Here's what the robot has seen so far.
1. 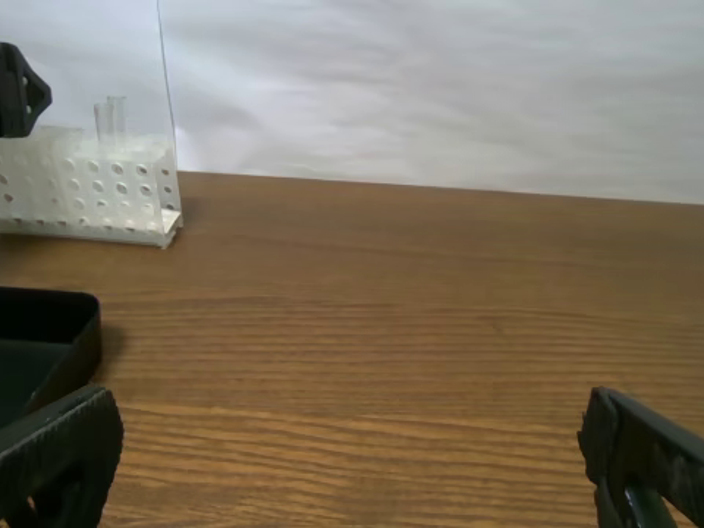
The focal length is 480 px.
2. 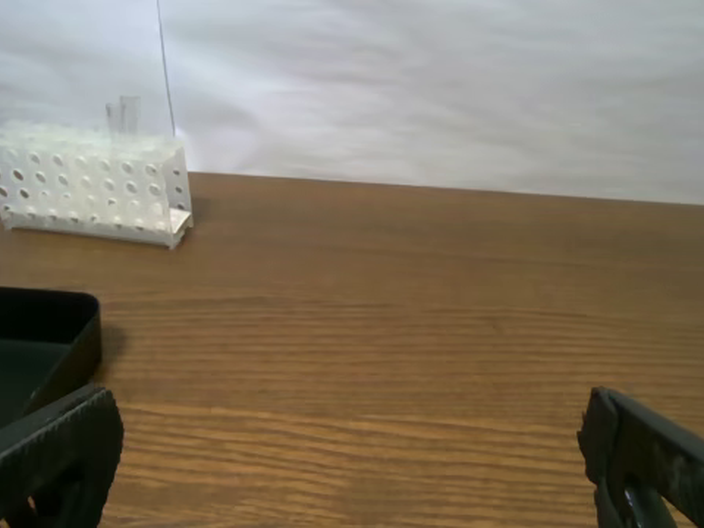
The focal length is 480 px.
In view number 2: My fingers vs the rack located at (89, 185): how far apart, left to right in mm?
248 mm to the left
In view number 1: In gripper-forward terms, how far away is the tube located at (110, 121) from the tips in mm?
376 mm
